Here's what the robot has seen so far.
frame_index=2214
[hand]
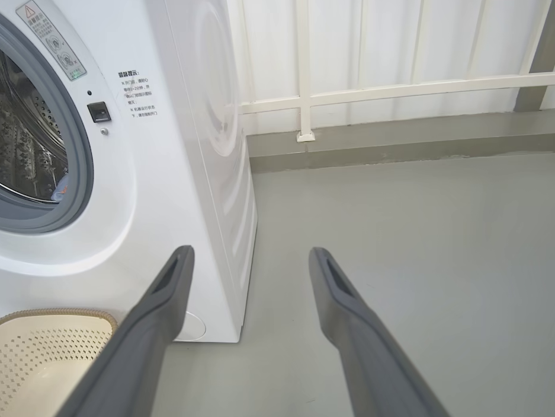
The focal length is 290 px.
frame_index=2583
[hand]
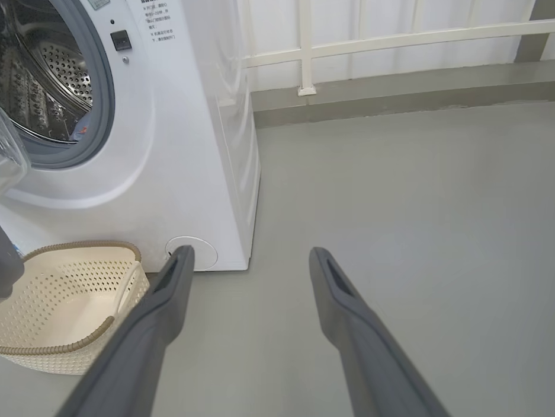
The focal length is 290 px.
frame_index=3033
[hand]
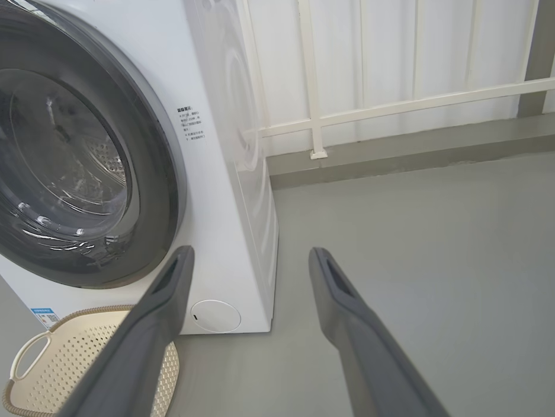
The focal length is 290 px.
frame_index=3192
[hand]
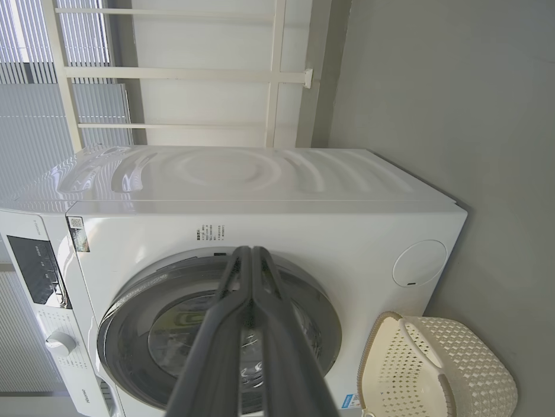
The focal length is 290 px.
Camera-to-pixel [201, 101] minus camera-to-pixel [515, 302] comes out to 62.7 centimeters.
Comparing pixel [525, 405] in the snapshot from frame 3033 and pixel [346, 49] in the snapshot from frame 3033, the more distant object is pixel [346, 49] in the snapshot from frame 3033.
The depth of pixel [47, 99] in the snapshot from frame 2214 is 29.1 centimeters.
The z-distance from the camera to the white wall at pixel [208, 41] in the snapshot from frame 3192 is 104.5 centimeters.
